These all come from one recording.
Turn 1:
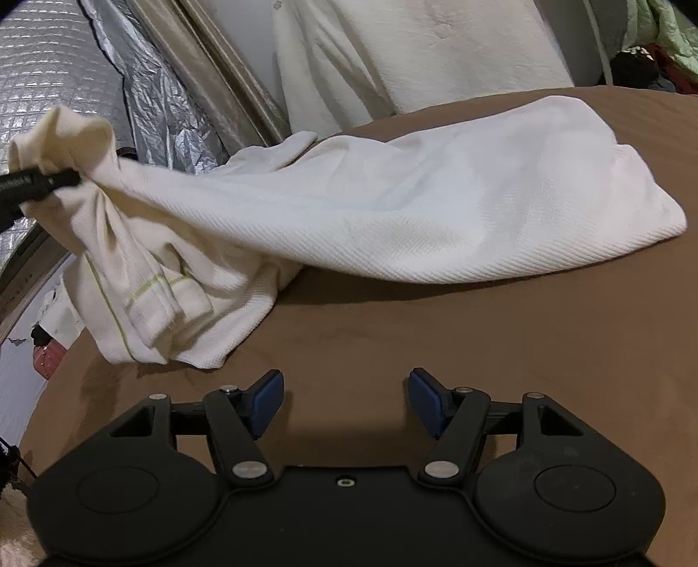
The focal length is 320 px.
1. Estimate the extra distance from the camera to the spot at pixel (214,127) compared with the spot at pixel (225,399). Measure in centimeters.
The spot at pixel (214,127) sits 95.9 centimeters further back.
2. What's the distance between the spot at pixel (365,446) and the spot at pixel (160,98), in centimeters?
Roughly 130.7 centimeters.
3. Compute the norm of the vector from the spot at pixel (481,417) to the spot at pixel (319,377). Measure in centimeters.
My estimate is 11.8 centimeters.
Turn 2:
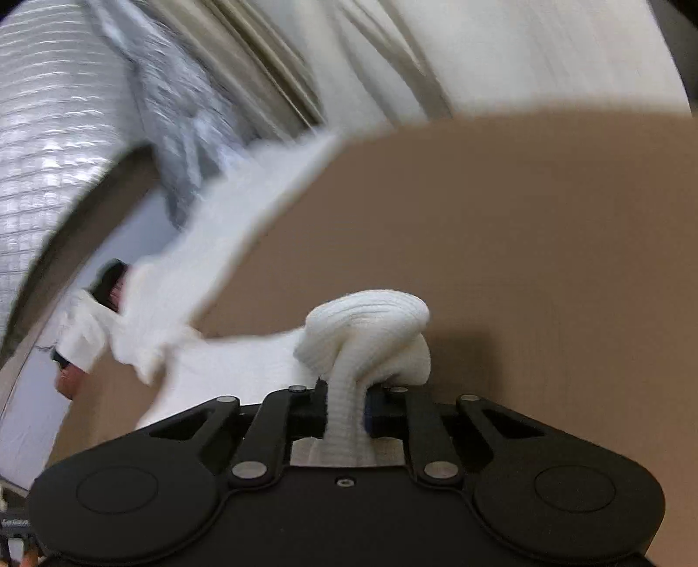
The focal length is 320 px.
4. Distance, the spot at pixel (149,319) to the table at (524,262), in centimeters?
Approximately 47.5 centimeters.
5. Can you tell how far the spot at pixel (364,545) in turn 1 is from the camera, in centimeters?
It's 3.9 centimeters away.
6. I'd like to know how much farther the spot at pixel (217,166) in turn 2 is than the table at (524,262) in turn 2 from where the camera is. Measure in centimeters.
It's 77.8 centimeters deeper.
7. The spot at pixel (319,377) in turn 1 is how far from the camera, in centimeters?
Estimated at 18.4 centimeters.
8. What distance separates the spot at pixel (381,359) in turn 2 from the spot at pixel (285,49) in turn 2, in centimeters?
My estimate is 123.1 centimeters.
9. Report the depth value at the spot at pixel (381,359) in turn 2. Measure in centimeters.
Approximately 10.8 centimeters.
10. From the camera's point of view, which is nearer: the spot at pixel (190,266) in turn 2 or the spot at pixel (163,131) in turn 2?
The spot at pixel (190,266) in turn 2, I think.
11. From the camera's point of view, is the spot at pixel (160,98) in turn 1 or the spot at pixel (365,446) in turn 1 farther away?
The spot at pixel (160,98) in turn 1.
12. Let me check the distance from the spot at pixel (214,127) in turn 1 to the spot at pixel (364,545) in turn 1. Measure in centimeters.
Looks like 132.8 centimeters.
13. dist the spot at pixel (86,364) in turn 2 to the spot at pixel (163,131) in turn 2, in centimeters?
My estimate is 78.1 centimeters.
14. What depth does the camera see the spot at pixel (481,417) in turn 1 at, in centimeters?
The depth is 7.8 centimeters.
